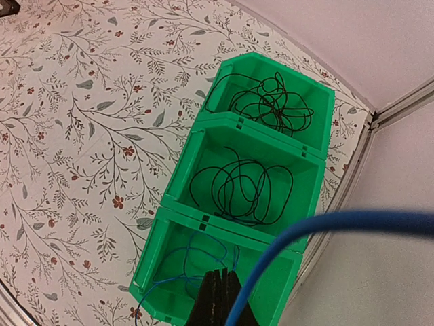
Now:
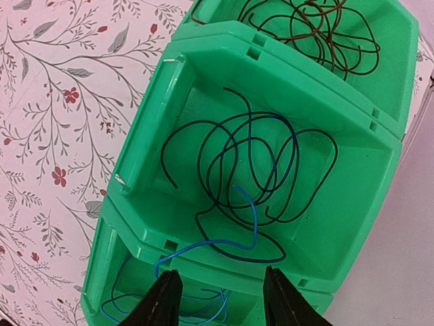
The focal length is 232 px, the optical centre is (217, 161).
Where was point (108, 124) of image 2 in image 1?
[155, 169]
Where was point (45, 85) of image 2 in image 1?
[108, 142]
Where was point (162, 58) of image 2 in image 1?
[191, 131]
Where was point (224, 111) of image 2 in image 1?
[224, 161]
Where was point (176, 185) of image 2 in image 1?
[198, 205]
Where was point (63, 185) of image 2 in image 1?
[120, 208]
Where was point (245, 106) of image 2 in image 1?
[236, 157]
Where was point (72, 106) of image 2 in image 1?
[130, 158]
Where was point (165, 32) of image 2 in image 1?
[187, 115]
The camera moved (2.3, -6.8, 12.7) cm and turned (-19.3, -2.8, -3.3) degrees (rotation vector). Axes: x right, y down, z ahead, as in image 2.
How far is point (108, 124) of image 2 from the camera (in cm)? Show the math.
Same point in image 1: (155, 169)
Lens distortion: too large to triangulate
Estimated depth ~ 18.3 cm
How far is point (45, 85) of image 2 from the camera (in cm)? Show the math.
Same point in image 1: (108, 142)
Lens distortion: too large to triangulate
Estimated depth ~ 17.1 cm
